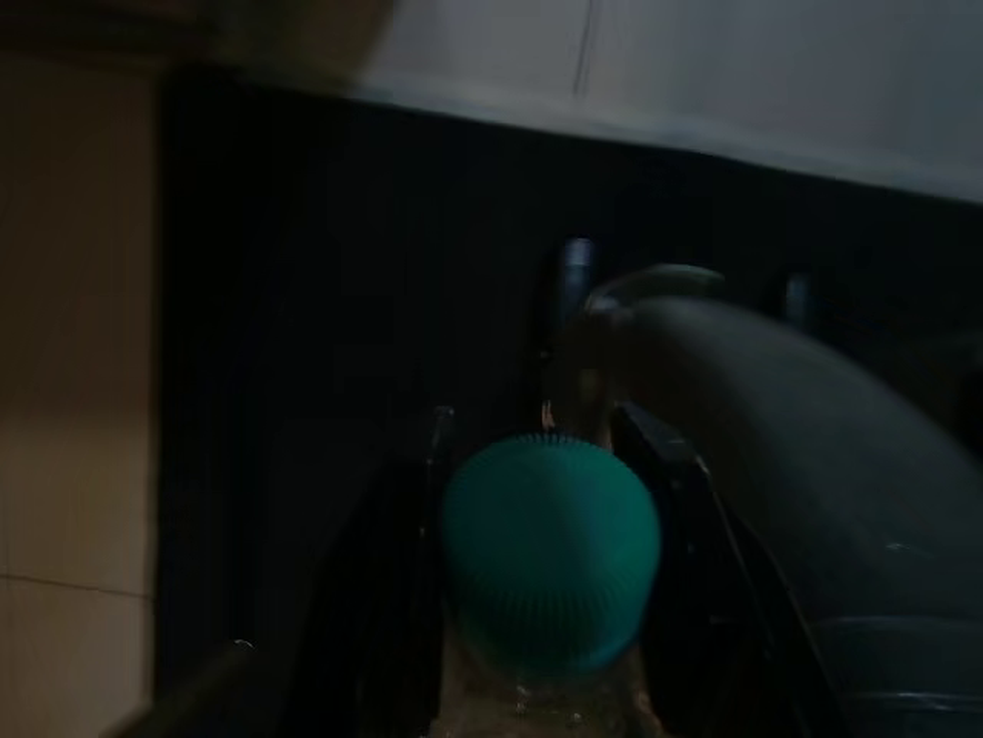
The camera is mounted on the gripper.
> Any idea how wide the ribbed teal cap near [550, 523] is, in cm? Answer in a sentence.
The span of the ribbed teal cap near [550, 523] from edge to edge is 2.5 centimeters.
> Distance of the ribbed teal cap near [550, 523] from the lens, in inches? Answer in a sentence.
Seen from the camera, the ribbed teal cap near [550, 523] lies at a depth of 2.8 inches.
